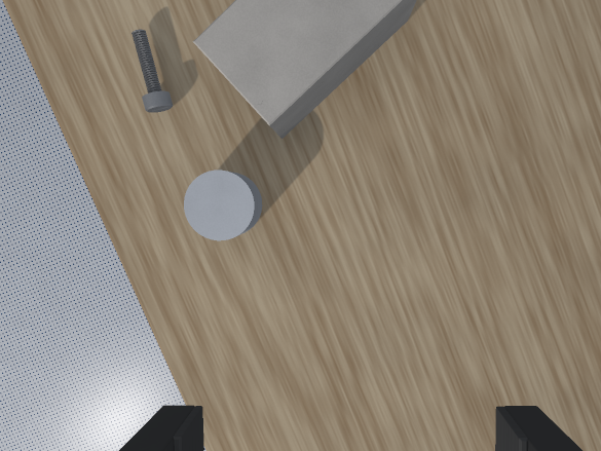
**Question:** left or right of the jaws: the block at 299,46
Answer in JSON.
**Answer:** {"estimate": "left"}

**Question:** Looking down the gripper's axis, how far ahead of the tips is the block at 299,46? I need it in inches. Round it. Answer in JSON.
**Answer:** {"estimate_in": 5}

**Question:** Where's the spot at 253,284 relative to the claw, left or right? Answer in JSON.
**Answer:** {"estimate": "left"}

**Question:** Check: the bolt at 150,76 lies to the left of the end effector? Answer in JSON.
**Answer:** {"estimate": true}

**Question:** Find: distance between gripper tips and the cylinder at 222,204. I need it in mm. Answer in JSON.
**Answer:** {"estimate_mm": 166}

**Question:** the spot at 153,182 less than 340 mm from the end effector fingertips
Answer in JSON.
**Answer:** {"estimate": true}

